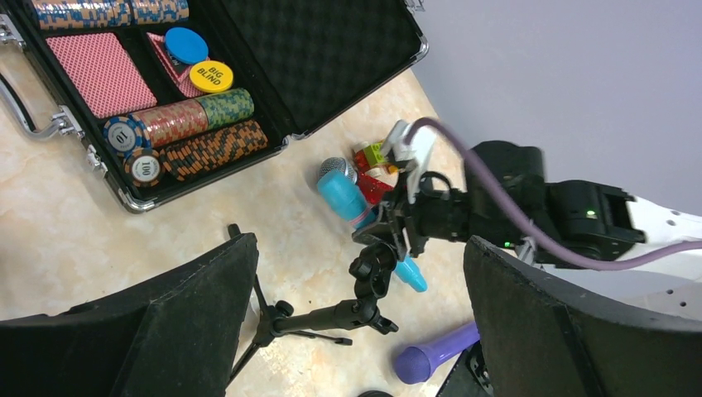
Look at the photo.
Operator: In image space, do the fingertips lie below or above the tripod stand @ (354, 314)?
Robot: above
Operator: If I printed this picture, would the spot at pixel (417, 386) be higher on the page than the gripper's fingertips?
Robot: no
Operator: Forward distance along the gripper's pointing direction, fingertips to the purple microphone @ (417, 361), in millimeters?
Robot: 61 millimeters
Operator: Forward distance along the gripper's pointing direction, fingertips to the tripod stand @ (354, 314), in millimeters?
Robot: 27 millimeters
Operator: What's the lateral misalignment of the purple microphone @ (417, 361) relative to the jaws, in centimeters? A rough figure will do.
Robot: right by 8 centimeters
